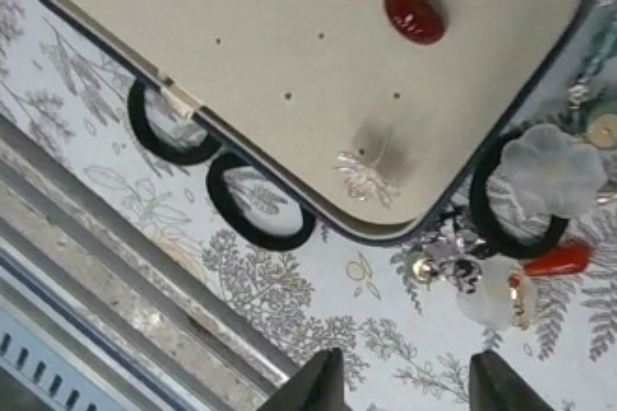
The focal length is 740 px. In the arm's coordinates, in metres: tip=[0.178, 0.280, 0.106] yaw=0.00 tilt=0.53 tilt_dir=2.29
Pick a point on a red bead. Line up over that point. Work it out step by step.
Red bead: pixel (412, 6)
Where the gripper would land: (518, 203)
Error right in the picture ~ -0.021 m
Error up in the picture ~ 0.061 m
Picture right, in the arm's axes = (cos(yaw), sin(yaw)) = (cos(0.00), sin(0.00)) = (1.000, 0.000)
Picture up, in the arm's axes = (-sin(yaw), cos(yaw)) = (0.000, 1.000)
Move = error right * picture right + error up * picture up = -0.021 * (1.000, 0.000) + 0.061 * (0.000, 1.000) = (-0.021, 0.061) m
New position = tip + move = (0.178, 0.280) + (-0.021, 0.061) = (0.157, 0.341) m
Length of the move = sqrt((-0.021)**2 + 0.061**2) = 0.065 m
Already lined up (within 0.02 m)? 0.065 >= 0.02, so no
